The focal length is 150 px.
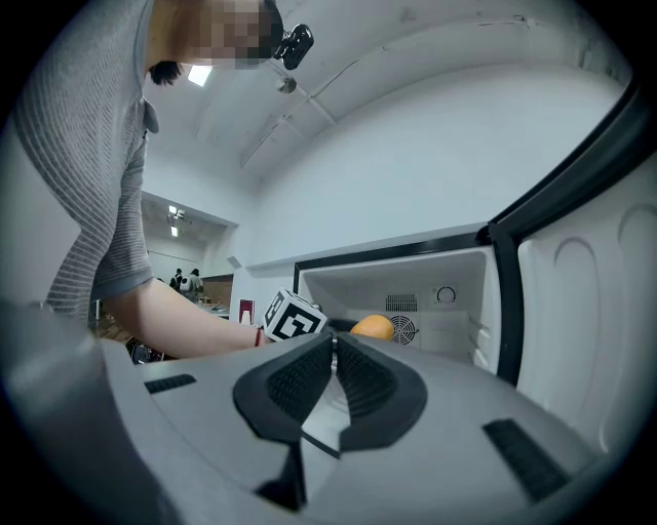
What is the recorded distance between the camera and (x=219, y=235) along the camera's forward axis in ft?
10.98

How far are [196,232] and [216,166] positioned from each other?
118.27 inches

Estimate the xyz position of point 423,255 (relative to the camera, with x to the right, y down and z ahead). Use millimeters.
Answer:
(140, -5, 213)

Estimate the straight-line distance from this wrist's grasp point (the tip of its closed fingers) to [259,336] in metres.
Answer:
0.17

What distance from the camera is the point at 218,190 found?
1.81m

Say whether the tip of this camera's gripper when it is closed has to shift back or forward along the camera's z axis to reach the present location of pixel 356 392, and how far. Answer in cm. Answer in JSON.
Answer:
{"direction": "back", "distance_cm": 2.6}

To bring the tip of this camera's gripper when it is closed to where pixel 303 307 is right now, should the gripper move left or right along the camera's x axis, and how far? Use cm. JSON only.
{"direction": "left", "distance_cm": 3.0}

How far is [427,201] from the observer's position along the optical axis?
2.557 ft

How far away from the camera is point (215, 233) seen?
3651 millimetres

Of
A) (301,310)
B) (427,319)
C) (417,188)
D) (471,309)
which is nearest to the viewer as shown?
(301,310)

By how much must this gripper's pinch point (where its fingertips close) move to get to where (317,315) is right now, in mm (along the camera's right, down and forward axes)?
(-11, 26, 102)

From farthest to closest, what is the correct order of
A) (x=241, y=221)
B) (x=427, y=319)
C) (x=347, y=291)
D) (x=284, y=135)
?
1. (x=241, y=221)
2. (x=284, y=135)
3. (x=347, y=291)
4. (x=427, y=319)

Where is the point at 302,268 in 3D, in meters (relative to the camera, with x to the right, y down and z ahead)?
(-0.069, 0.022, 0.378)

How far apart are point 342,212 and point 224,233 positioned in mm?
3166

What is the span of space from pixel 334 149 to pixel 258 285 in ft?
5.77

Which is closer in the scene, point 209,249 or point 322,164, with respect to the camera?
point 322,164

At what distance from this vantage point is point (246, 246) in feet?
6.66

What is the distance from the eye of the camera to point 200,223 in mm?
3443

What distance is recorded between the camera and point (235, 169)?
2.02 metres

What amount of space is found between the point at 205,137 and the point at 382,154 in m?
2.48

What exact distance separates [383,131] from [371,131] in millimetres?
135

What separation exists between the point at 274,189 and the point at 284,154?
60.6 cm

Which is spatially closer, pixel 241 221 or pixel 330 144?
pixel 330 144

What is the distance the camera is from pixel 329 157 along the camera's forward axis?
4.642 ft

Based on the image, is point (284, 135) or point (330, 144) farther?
point (284, 135)

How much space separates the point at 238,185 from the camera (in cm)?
205.7

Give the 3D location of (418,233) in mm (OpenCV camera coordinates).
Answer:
(488, -143, 789)
